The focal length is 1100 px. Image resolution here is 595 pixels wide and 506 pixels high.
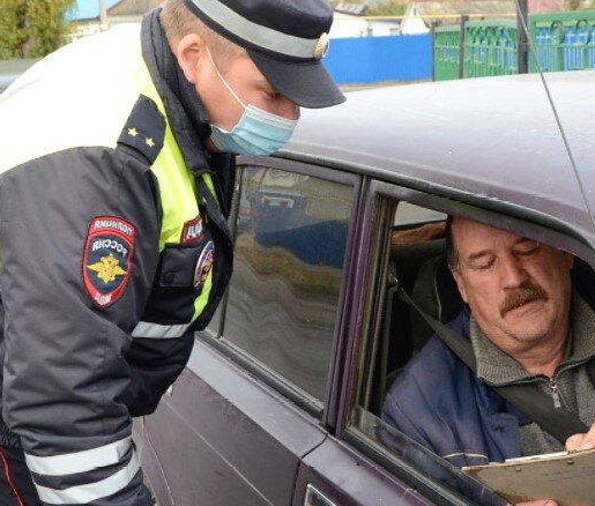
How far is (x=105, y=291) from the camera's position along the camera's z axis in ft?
5.88

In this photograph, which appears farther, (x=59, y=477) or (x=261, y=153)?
(x=261, y=153)

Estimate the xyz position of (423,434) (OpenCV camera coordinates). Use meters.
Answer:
(0.25, 0.37, 2.20)

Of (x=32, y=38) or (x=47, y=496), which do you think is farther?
(x=32, y=38)

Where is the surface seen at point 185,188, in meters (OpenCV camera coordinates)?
(-0.20, -0.12, 1.99)

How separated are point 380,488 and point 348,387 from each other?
0.26 metres

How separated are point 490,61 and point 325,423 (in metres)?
12.7

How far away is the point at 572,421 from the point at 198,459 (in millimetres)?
924

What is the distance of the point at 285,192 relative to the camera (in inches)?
104

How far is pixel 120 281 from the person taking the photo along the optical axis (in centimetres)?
181

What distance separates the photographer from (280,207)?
2.70 metres

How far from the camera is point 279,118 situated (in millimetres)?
2182

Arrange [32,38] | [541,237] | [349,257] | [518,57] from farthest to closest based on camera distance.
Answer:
[32,38], [518,57], [349,257], [541,237]

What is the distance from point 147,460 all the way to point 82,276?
4.73 ft

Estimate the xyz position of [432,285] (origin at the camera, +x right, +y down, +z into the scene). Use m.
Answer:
(0.33, 0.08, 2.68)

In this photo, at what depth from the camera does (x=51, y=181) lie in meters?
1.79

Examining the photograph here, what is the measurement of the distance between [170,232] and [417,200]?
46 centimetres

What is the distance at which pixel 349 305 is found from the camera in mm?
2224

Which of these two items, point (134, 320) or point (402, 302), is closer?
point (134, 320)

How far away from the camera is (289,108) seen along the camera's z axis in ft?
7.22

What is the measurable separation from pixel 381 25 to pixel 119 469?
64.6 m

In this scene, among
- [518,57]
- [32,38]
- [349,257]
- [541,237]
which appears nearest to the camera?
[541,237]

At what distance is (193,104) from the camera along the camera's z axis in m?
2.07
